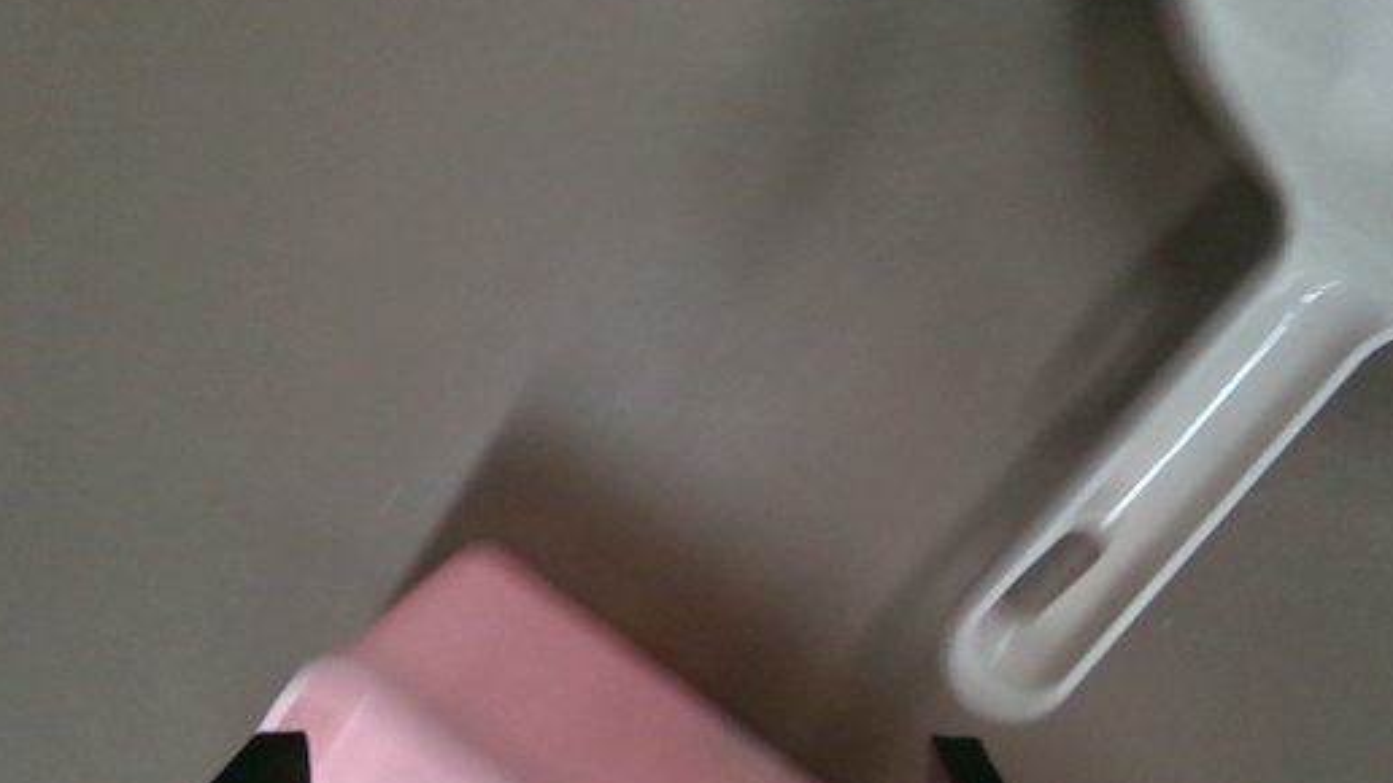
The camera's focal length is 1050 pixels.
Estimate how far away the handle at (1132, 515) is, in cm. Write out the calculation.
Physical size ≈ 16.3 cm
Edges: (967, 701), (1343, 280)
Size in pixels = √((1343 − 967)² + (701 − 280)²) = 564 px
Depth = focal length × physical size / size in pixels = 1050 × 16.3 / 564 = 30.3 cm
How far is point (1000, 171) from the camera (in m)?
0.29
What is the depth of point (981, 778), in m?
0.14
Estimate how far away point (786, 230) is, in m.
0.30
